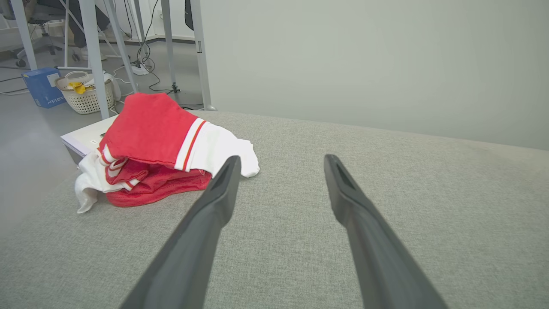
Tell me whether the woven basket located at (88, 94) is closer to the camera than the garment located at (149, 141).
no
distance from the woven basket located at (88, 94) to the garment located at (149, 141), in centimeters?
It's about 108.7cm.
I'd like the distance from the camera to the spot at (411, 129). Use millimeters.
617mm, roughly.
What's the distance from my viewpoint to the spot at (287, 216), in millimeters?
Somewhere near 231mm.
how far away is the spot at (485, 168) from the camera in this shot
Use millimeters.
That's 325mm.
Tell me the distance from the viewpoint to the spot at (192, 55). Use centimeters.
Looks like 205.3cm.
